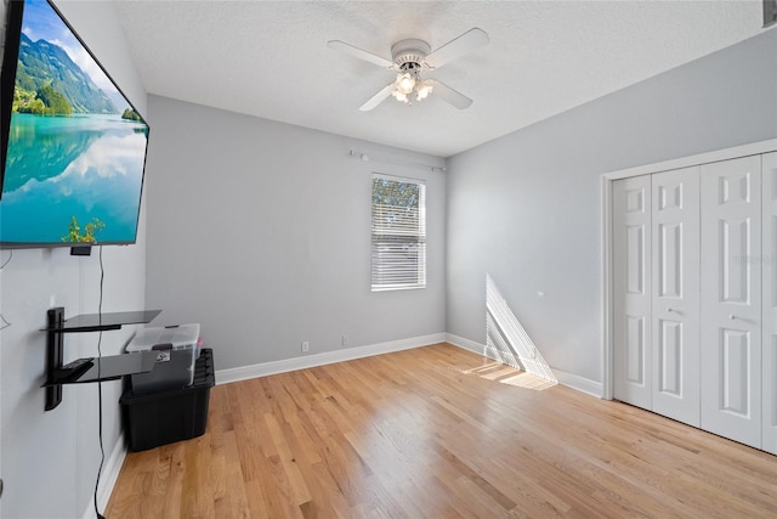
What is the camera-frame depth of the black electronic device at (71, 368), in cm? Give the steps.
Opposite edges: (54, 377), (93, 360)
True size across the view ≈ 16.8 cm
Size in the image = √((93 − 54)² + (377 − 360)²) = 43 px
Focal length ≈ 300 px
Depth = focal length × true size / size in the image = 300 × 16.8 / 43 = 117.2 cm
